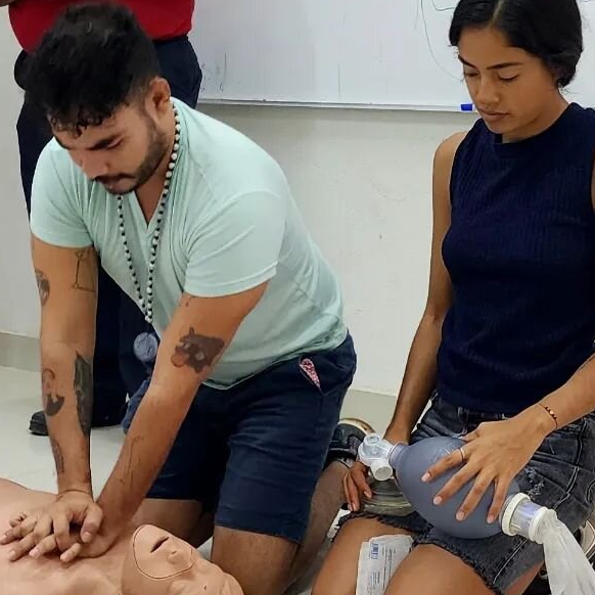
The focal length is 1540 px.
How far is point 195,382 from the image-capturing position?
203 cm

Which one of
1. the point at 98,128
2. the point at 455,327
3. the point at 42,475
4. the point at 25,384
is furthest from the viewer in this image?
the point at 25,384

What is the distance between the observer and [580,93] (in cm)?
309

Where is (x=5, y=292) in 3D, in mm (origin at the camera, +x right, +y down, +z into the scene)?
(-794, -12, 4150)

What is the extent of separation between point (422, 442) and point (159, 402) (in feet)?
1.16

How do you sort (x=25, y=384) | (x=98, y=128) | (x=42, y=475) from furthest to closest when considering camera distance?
(x=25, y=384) → (x=42, y=475) → (x=98, y=128)

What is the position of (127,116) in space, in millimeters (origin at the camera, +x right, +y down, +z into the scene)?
(-209, -223, 1874)

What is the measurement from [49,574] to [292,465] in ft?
1.42

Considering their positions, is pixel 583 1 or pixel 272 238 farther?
pixel 583 1

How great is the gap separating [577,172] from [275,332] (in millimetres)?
510

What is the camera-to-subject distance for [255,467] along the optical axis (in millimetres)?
2287

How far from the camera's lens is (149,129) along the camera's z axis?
196 cm

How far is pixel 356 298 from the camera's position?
3.45 m

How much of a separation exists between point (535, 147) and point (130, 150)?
569 mm

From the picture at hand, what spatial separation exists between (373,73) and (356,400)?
2.40 ft

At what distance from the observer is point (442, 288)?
2.31 m

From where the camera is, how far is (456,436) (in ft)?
7.09

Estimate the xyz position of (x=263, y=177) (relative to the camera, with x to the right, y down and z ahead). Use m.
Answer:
(-0.05, -0.16, 2.07)

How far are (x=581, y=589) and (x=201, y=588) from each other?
0.48m

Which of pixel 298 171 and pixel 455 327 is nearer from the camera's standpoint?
pixel 455 327

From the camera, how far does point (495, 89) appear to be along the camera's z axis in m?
2.00

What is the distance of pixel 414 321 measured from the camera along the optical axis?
3348mm
